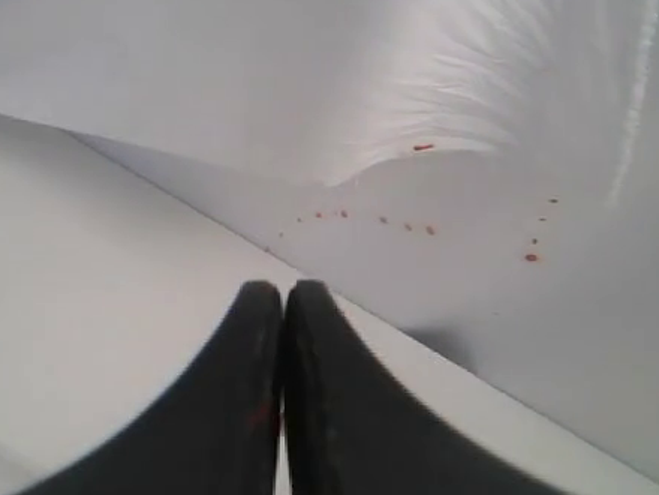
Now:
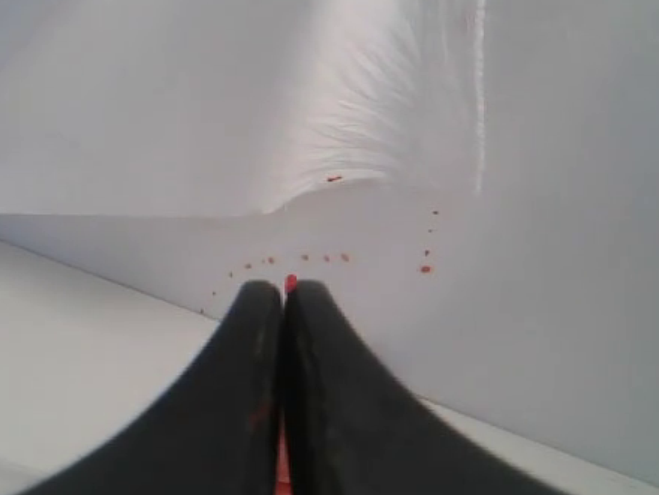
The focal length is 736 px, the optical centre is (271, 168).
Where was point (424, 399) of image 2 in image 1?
[508, 395]
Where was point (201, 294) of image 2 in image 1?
[268, 232]
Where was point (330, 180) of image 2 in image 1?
[417, 149]
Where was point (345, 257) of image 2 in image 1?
[430, 229]
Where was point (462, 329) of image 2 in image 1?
[566, 335]
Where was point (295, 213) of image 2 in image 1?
[376, 169]
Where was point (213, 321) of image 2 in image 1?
[277, 264]
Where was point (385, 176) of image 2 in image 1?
[492, 149]
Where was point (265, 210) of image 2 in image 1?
[330, 181]
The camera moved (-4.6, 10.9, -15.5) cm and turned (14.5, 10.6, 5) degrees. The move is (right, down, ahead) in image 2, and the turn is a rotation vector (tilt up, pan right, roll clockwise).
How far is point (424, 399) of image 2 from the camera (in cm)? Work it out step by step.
In image 1: (508, 395)
Lens distortion: small
Without the rotation = (508, 395) rotated by (-14.5, -10.6, -5) degrees = (411, 586)
Shift in y = 586 - 399 = 187 px
Pixels from centre = 586 - 168 = 418 px
Depth = (focal length * move down - pixels from centre * move ahead) / shift = (736 * 10.9 - 418 * (-15.5)) / 187 = (8022.4 - (-6479)) / 187 = 14501.4 / 187 = 77.5 cm
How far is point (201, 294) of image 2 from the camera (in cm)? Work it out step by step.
In image 1: (268, 232)
Lens distortion: small
Without the rotation = (268, 232) rotated by (-14.5, -10.6, -5) degrees = (140, 438)
Shift in y = 438 - 294 = 144 px
Pixels from centre = 438 - 168 = 270 px
Depth = (focal length * move down - pixels from centre * move ahead) / shift = (736 * 10.9 - 270 * (-15.5)) / 144 = (8022.4 - (-4185)) / 144 = 12207.4 / 144 = 84.8 cm
